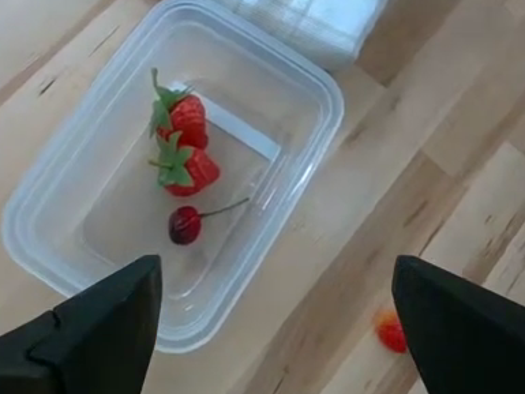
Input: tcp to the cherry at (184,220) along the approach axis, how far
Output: 5.9in
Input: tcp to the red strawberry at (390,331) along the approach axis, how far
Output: 5.2in
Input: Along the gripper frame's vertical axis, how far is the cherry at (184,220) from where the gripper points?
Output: down 1.8in
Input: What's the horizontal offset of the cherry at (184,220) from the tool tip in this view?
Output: left 1.9in
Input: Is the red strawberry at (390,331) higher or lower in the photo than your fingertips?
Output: lower
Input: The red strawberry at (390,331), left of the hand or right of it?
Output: right
